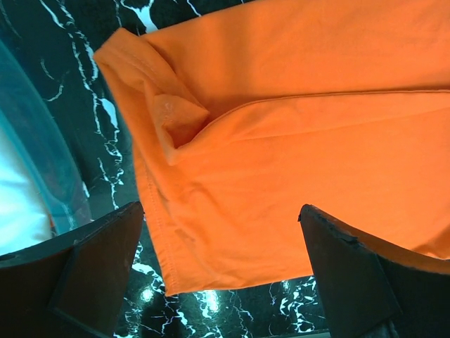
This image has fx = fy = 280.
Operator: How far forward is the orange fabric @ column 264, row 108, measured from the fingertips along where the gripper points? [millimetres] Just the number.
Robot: 109
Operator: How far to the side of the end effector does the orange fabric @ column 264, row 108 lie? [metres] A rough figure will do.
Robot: right: 0.03
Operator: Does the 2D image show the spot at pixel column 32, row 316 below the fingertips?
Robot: yes
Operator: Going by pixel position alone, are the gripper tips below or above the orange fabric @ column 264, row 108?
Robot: below
